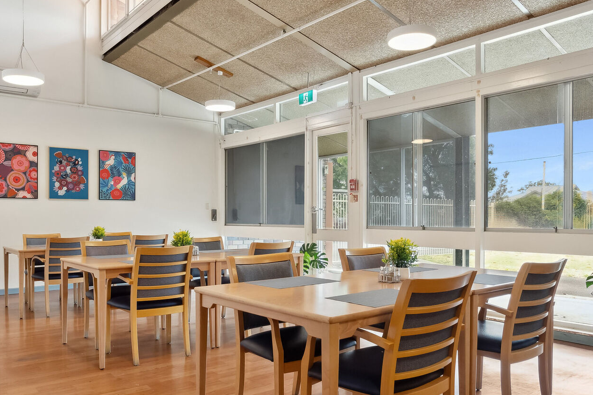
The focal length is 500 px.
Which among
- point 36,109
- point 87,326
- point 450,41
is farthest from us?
point 36,109

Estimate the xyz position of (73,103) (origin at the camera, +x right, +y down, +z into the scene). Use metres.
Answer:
(-3.55, -1.48, 7.95)

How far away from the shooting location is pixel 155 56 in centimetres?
792

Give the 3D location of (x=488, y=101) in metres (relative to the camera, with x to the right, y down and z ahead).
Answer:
(2.04, -1.02, 5.42)

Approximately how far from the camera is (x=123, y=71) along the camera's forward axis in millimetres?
8595

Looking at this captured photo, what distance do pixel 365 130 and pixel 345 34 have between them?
1.30 meters

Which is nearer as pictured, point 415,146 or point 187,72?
point 415,146

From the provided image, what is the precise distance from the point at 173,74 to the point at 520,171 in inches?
225

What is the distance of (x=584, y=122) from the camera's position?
15.3 ft

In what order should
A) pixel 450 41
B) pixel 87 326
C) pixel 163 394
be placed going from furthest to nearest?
pixel 450 41 > pixel 87 326 > pixel 163 394

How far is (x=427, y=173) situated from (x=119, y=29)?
5.08 meters

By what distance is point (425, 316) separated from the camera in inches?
79.5

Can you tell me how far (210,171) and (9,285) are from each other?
3928 mm

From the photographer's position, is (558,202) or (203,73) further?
(203,73)

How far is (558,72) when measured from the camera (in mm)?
4801

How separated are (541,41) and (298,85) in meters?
3.66

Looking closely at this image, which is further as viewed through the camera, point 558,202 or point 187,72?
point 187,72

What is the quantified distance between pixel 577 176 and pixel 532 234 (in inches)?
26.6

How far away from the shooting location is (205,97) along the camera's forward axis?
29.7 ft

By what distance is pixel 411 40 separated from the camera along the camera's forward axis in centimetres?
419

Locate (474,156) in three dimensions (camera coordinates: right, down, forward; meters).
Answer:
(1.93, -0.44, 5.47)

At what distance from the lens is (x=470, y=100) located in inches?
219

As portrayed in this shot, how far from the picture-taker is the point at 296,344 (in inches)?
104
